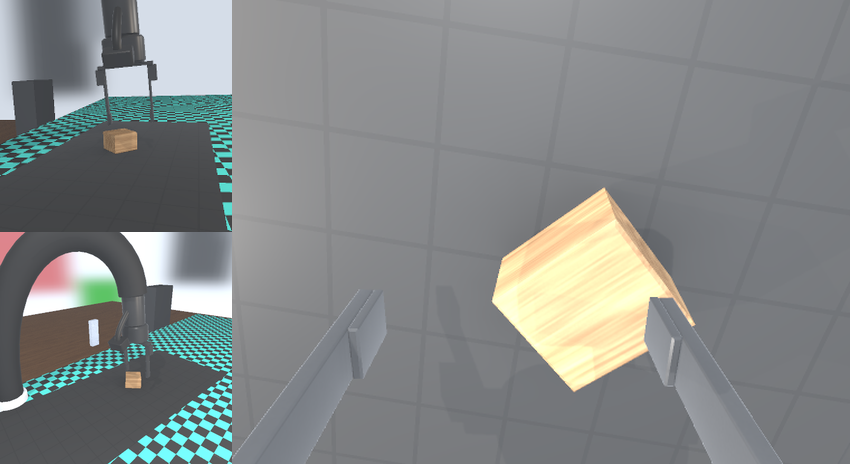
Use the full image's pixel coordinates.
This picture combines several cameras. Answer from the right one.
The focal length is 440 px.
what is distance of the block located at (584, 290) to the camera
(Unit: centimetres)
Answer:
13.3 centimetres
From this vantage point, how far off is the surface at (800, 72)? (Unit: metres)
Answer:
0.139 metres
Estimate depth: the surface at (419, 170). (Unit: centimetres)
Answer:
15.5 centimetres
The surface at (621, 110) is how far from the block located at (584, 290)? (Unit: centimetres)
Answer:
6.1 centimetres
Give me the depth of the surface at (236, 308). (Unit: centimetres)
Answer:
18.0 centimetres
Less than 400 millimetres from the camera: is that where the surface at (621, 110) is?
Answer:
yes
